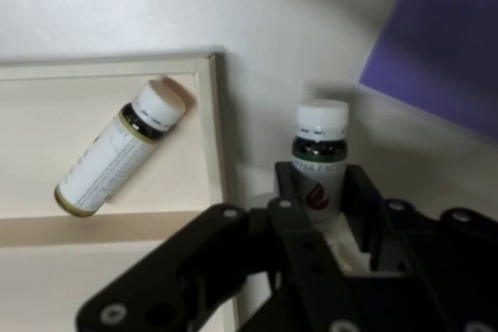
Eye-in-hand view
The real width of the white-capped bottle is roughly 2.4 centimeters.
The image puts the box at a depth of 17.5 centimeters.
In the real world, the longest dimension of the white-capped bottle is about 8.3 centimeters.
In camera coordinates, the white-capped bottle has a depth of 17.9 centimeters.
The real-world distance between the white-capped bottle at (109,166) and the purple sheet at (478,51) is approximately 18.3 centimeters.
